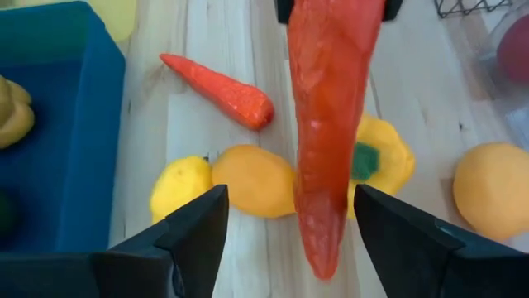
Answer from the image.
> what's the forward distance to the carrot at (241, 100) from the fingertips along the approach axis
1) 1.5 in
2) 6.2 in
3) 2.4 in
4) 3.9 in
2
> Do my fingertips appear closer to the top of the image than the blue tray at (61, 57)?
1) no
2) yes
1
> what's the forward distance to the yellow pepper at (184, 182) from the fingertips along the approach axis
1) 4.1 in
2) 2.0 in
1
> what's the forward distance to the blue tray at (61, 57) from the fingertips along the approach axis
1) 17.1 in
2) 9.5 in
2
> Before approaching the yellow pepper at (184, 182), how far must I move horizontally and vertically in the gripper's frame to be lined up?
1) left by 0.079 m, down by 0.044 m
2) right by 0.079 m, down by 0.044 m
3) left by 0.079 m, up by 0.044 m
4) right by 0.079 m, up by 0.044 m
1
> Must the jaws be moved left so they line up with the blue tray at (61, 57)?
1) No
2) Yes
2
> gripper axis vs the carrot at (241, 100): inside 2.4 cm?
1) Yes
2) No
2
